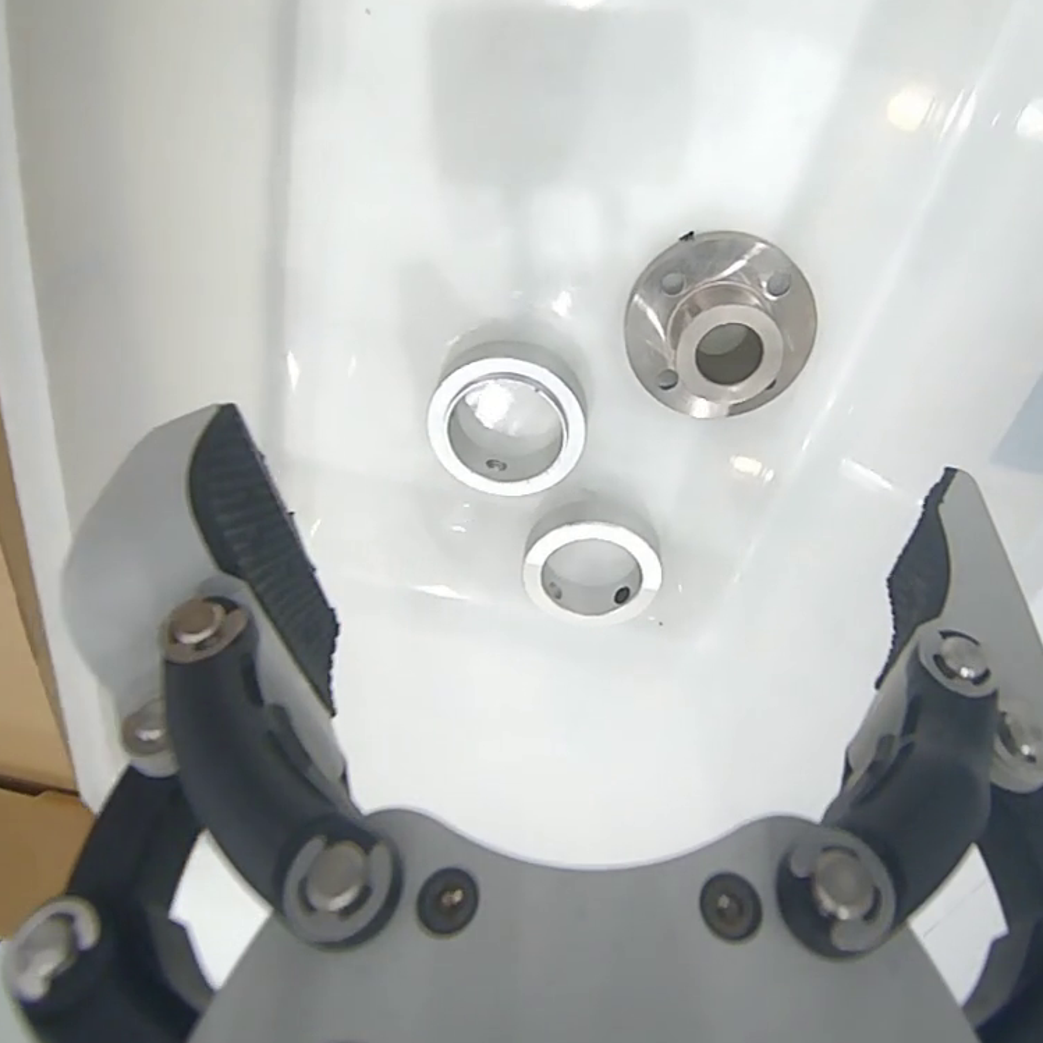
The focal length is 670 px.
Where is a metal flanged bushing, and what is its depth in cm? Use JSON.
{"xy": [719, 323], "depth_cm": 17.7}
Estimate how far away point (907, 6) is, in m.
0.161
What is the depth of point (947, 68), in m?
0.168
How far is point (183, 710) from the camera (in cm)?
7.0
